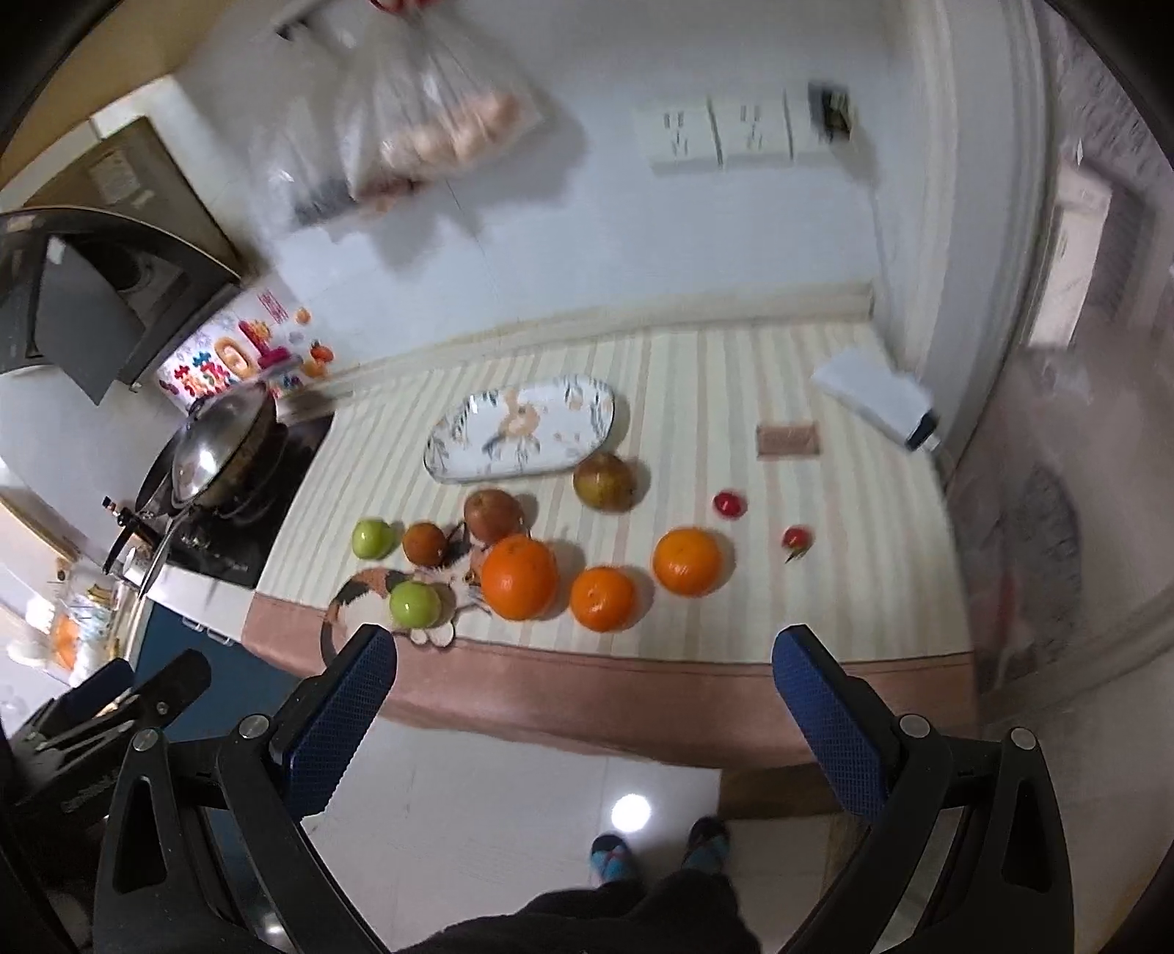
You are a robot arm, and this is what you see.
Prompt: Before I pick it up, is the orange at [519, 571] wider than 5 cm?
Response: Yes

Prompt: For this photo, is the striped cloth or the floral plate at [532, 428] closer to the camera?
Response: The striped cloth

Prompt: Now find how far the striped cloth at [878, 584] is from the green apple at [413, 601]. Give it in centimeters.
Response: 47.4 cm

